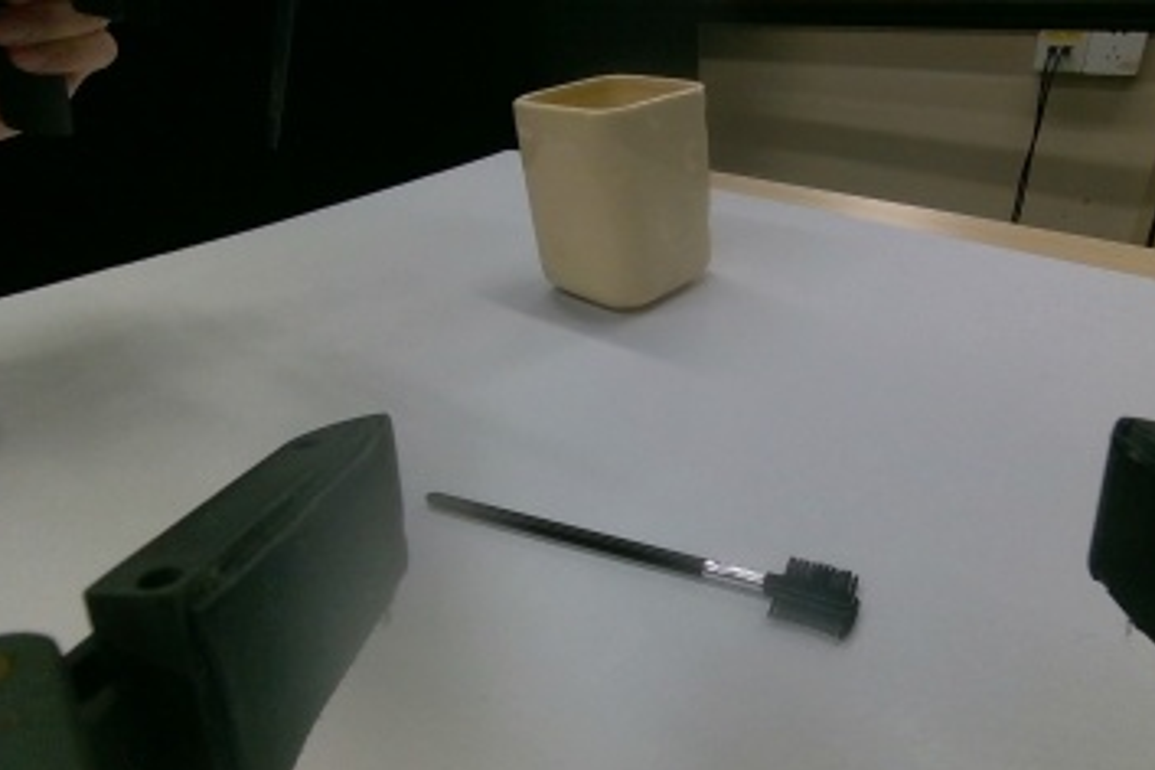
the cream square cup breadth: 9.6 cm
camera proximity the cream square cup vs the black spoolie brush: the black spoolie brush
